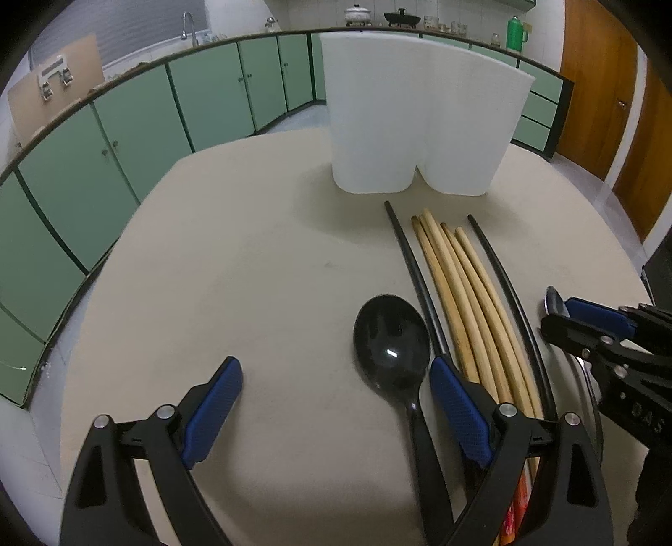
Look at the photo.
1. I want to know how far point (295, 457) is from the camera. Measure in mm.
approx. 94 millimeters
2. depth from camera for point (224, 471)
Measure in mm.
approx. 88 millimeters
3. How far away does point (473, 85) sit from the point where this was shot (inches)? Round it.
approx. 4 inches
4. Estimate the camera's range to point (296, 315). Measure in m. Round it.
approx. 0.14 meters
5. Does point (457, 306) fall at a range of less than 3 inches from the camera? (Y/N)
N
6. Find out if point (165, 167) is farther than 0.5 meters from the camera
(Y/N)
Y
